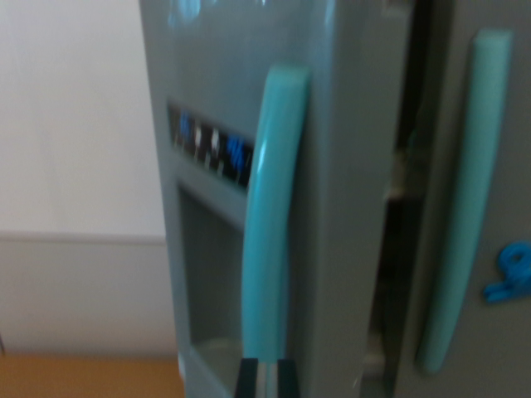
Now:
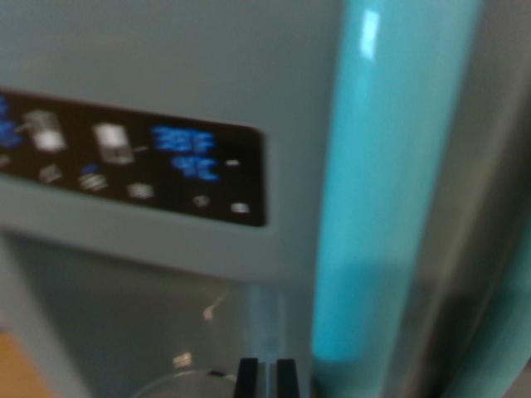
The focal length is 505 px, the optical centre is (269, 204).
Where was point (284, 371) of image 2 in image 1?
on the gripper
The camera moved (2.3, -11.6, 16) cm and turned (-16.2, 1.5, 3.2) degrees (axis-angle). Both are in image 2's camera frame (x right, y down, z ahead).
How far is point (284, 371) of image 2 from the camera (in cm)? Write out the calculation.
Match in image 1: it moves with the camera, so can't triangulate
Depth ≈ 13.7 cm
